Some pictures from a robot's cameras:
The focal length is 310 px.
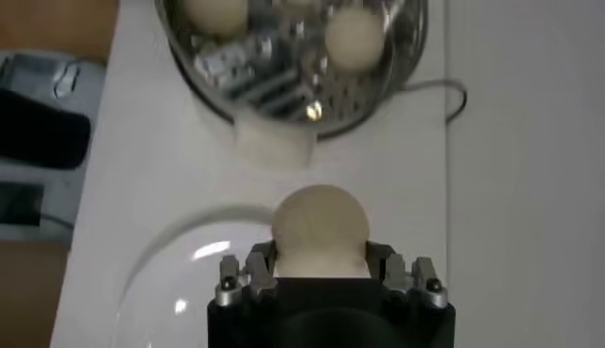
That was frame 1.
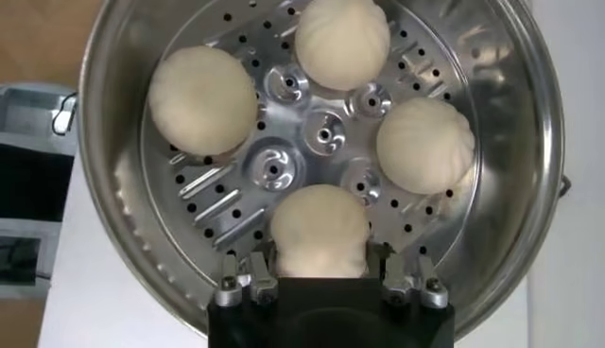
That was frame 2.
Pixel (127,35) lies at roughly 0.18 m from the camera.
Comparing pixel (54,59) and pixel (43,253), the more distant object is pixel (54,59).
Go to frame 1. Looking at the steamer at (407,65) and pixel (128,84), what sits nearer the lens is the steamer at (407,65).
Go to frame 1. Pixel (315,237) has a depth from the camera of 0.22 m.
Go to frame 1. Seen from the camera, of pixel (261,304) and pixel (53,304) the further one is pixel (53,304).
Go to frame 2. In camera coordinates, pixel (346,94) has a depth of 0.25 m.
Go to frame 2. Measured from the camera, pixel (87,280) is 0.34 m away.
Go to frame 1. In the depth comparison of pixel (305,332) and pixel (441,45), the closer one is pixel (305,332).
